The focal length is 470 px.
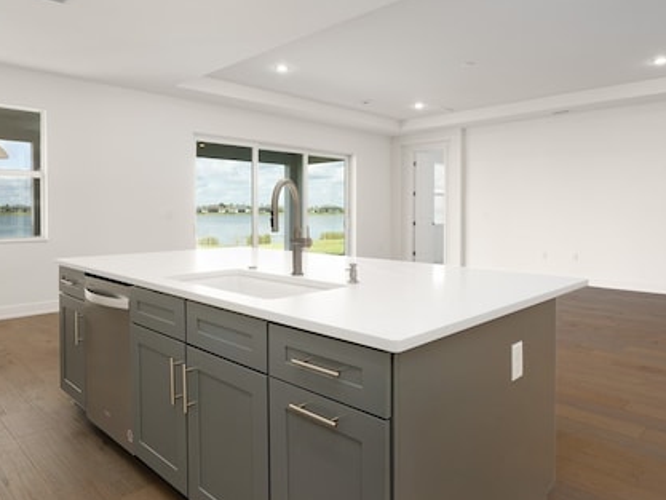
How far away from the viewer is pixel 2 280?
493 cm

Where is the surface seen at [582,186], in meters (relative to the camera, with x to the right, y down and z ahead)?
(3.79, -0.98, 7.02)

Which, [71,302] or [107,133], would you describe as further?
[107,133]

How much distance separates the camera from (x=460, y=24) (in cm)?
398

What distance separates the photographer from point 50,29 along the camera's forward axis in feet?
12.4

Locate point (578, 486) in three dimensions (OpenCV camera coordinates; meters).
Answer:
(1.03, 0.98, 2.02)

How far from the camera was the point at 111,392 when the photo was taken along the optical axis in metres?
2.24

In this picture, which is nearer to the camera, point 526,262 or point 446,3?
point 446,3

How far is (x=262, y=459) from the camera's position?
1.42 meters

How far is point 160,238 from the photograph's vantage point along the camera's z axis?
6141mm

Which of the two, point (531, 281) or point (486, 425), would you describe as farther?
point (531, 281)

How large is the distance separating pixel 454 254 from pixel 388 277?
6.81 m

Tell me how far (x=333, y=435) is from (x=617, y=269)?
6904mm

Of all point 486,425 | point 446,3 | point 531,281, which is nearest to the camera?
point 486,425

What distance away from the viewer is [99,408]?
7.70 feet

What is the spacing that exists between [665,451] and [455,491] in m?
1.62

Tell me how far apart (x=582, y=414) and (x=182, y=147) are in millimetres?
5431

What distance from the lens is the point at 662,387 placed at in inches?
120

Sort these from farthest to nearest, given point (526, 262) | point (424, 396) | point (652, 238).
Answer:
1. point (526, 262)
2. point (652, 238)
3. point (424, 396)

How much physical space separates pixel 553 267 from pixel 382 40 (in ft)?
15.9

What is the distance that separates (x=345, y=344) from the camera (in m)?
1.18

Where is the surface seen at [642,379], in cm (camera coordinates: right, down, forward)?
(208, 86, 318)

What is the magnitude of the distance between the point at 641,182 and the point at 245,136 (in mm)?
5703
